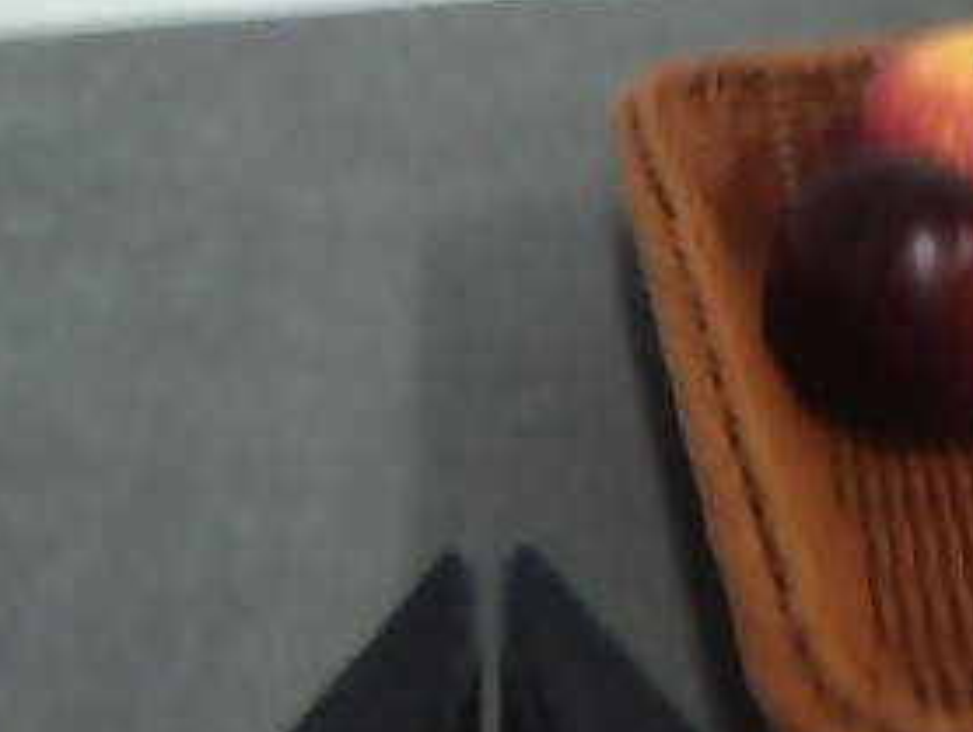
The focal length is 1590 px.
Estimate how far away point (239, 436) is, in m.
0.41
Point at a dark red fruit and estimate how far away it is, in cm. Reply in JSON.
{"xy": [904, 309], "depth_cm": 34.4}
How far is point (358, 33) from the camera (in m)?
0.70
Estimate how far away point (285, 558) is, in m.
0.36
